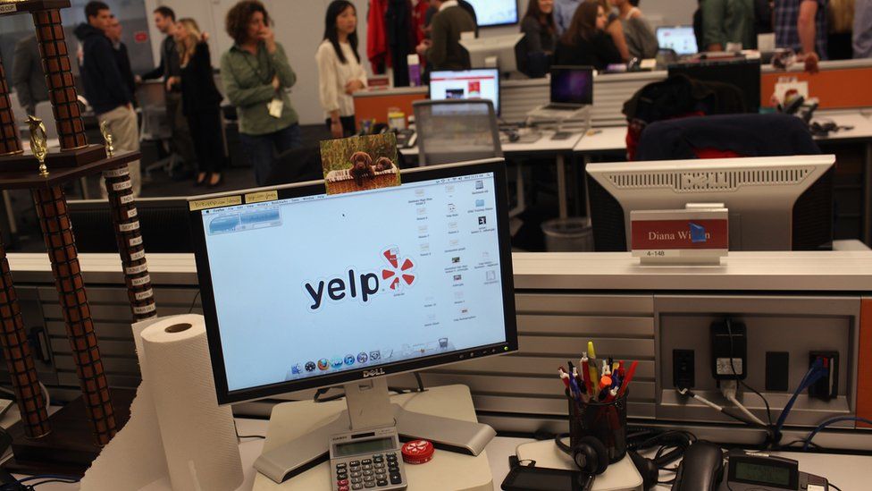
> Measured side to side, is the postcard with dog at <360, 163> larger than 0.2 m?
No
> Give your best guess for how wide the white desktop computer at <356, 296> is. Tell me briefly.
About 0.49 m, judging by the image.
